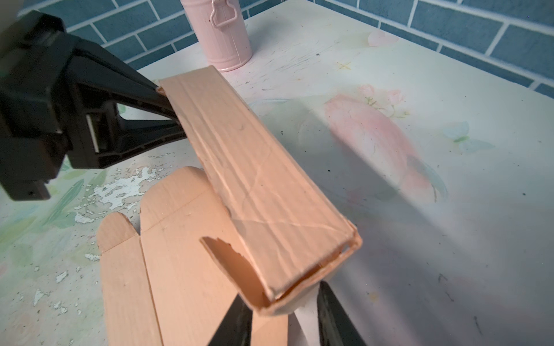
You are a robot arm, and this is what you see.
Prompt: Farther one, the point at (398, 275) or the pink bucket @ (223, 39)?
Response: the pink bucket @ (223, 39)

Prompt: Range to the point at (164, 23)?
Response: ~47.1 centimeters

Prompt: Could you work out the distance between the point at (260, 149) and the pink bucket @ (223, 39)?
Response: ~33.0 centimeters

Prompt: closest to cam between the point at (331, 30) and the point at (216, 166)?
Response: the point at (216, 166)

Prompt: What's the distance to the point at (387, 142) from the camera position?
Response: ~23.1 centimeters

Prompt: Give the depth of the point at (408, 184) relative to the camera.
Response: ~20.0 centimeters

